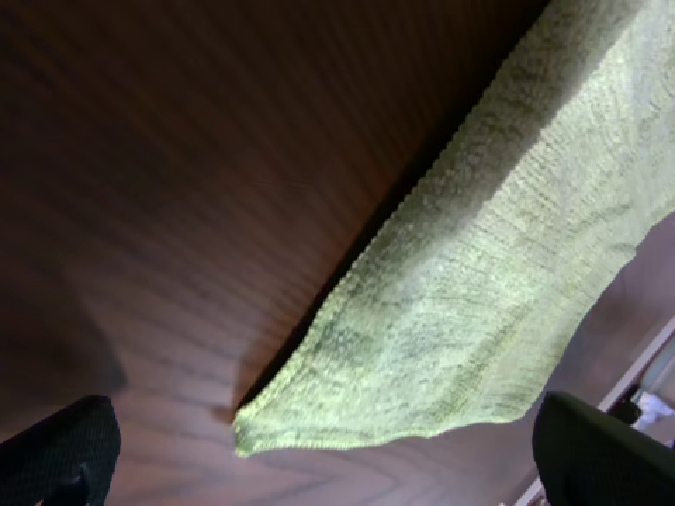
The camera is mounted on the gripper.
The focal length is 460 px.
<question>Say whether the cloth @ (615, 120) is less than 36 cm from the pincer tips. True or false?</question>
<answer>True</answer>
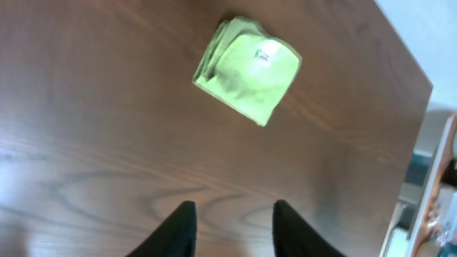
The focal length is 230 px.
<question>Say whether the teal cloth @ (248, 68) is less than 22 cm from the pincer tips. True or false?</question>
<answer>False</answer>
